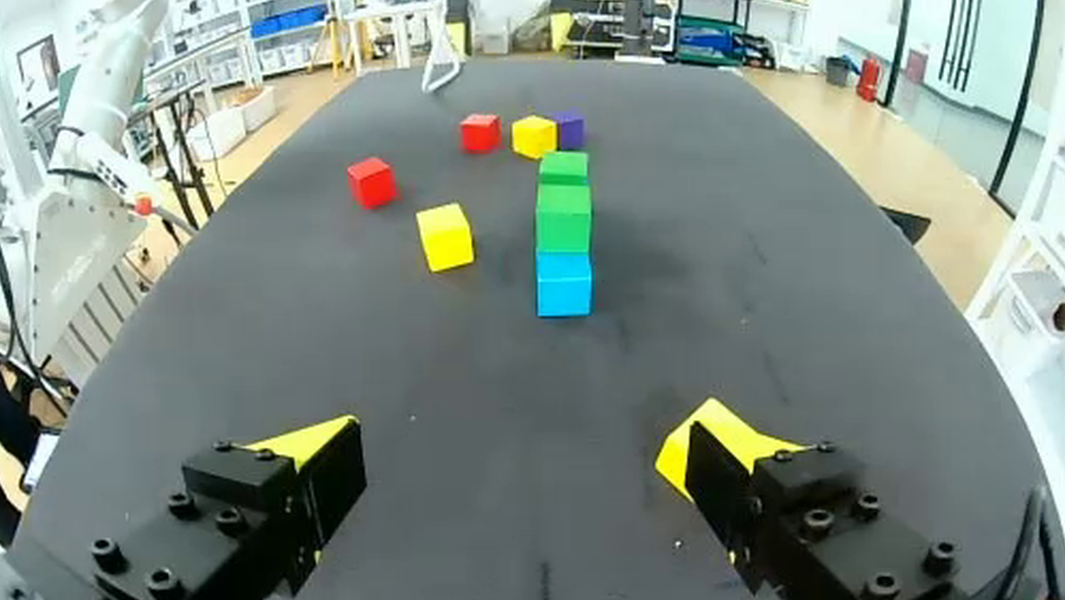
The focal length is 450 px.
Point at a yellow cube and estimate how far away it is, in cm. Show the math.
Pixel: (444, 229)
Edge pixels: (439, 209), (453, 264)
Apparent size = sqrt((453 - 439)**2 + (264 - 209)**2) = 57 px
Physical size ~ 3.8 cm
Depth = focal length * physical size / apparent size = 450 * 3.8 / 57 = 30.0 cm
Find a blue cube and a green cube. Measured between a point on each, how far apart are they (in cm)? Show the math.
Blue cube: at (562, 272), depth ~ 25.0 cm
Green cube: at (562, 206), depth ~ 24.7 cm
Gap across the image ~ 3.6 cm
Depth gap = 25.0 - 24.7 = 0.3 cm
Distance = sqrt(gap across the image**2 + depth gap**2) = sqrt(3.6**2 + 0.3**2) = 3.6 cm
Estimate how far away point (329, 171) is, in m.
0.421
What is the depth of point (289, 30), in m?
3.562
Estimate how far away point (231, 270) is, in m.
0.300
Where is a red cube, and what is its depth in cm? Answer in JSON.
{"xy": [372, 176], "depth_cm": 34.8}
